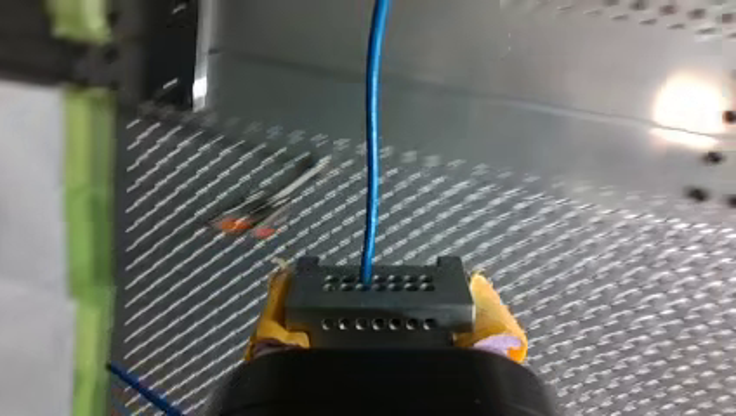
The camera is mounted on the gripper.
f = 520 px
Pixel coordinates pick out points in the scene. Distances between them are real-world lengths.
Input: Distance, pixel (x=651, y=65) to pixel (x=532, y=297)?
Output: The vector from pixel (x=651, y=65) to pixel (x=532, y=297) has a length of 20.5 centimeters.
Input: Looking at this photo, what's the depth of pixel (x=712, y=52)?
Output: From the lens, pixel (x=712, y=52) is about 37.5 centimeters away.
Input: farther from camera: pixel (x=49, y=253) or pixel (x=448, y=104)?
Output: Seen from the camera, of pixel (x=49, y=253) and pixel (x=448, y=104) the further one is pixel (x=49, y=253).
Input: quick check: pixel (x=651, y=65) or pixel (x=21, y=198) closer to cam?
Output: Measured from the camera, the closer of pixel (x=651, y=65) and pixel (x=21, y=198) is pixel (x=651, y=65).
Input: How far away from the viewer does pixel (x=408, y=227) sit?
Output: The distance from the camera to pixel (x=408, y=227) is 45.7 centimeters.
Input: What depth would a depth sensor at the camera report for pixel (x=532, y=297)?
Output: From the look of it, pixel (x=532, y=297) is 45.6 centimeters from the camera.
